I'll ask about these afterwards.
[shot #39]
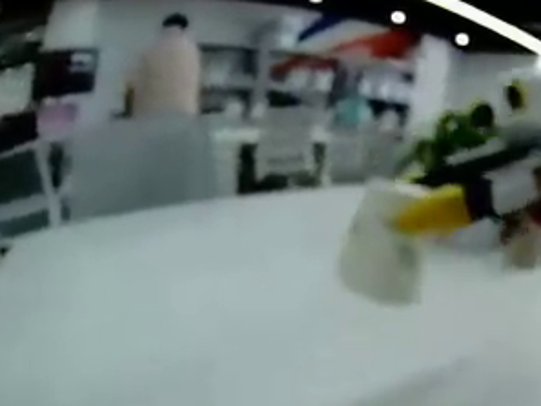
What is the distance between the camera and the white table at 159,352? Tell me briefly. Somewhere near 0.48 m.
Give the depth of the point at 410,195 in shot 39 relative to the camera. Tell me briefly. Close to 0.25 m.
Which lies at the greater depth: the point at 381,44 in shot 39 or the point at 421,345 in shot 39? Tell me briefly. The point at 381,44 in shot 39, I'd say.
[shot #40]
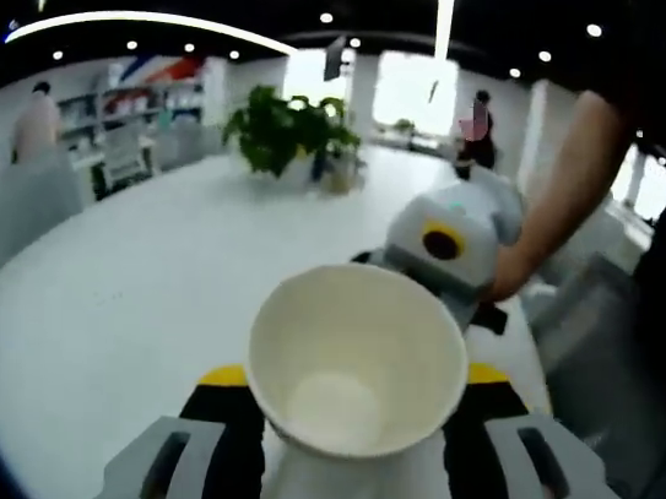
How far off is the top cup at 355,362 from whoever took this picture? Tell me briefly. Around 0.11 m.
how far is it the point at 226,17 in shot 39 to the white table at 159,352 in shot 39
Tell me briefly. Best guess: 5.31 m.
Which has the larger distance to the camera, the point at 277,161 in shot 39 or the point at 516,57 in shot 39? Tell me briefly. The point at 516,57 in shot 39, by depth.
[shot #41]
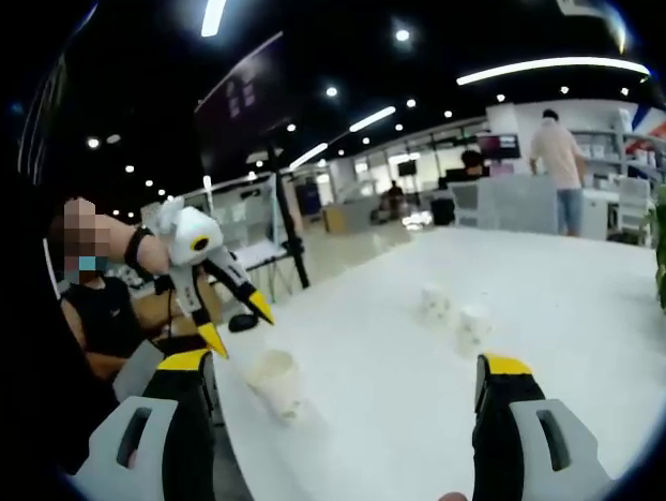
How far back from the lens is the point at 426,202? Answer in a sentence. It's about 5.18 m away.
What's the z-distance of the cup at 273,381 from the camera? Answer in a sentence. I'd estimate 0.23 m.
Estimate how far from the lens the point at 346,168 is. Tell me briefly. 5.73 m from the camera.
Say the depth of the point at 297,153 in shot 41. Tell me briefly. 5.50 m from the camera.
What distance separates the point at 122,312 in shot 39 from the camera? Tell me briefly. Roughly 0.58 m from the viewpoint.
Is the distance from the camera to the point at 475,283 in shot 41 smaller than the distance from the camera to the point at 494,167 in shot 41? yes
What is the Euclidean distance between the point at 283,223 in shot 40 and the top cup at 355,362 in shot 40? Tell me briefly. approx 0.46 m
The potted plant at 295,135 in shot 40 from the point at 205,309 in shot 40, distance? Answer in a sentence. I get 0.48 m.
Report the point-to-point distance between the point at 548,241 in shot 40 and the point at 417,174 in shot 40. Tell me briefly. ~0.96 m
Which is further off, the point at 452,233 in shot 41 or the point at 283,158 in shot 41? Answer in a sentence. The point at 283,158 in shot 41 is further.
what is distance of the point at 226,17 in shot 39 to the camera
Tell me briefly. Close to 4.99 m.
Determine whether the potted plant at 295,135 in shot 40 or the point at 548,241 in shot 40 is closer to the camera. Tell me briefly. Closer: the point at 548,241 in shot 40
